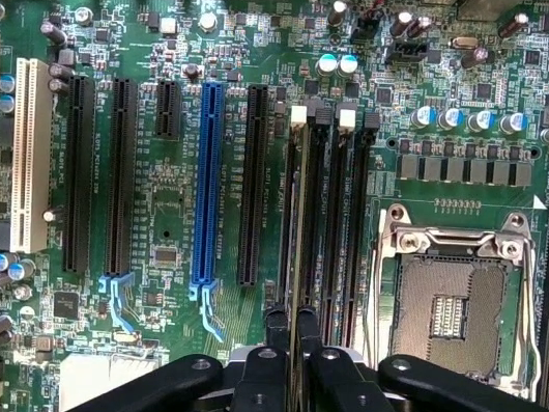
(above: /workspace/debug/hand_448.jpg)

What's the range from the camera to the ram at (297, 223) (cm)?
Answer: 19 cm.
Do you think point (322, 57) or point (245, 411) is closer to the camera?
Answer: Point (245, 411).
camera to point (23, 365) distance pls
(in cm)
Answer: 19 cm.
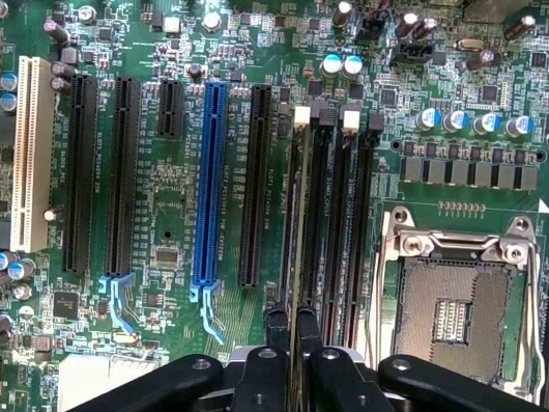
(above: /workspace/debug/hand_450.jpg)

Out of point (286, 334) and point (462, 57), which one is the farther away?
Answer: Point (462, 57).
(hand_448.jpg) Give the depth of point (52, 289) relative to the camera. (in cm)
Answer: 19 cm.
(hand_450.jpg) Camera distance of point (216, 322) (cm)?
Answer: 19 cm.
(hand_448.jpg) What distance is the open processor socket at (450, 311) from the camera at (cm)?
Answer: 19 cm.
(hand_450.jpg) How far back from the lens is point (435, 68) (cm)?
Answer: 19 cm.
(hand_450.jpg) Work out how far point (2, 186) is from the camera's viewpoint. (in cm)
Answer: 19 cm.
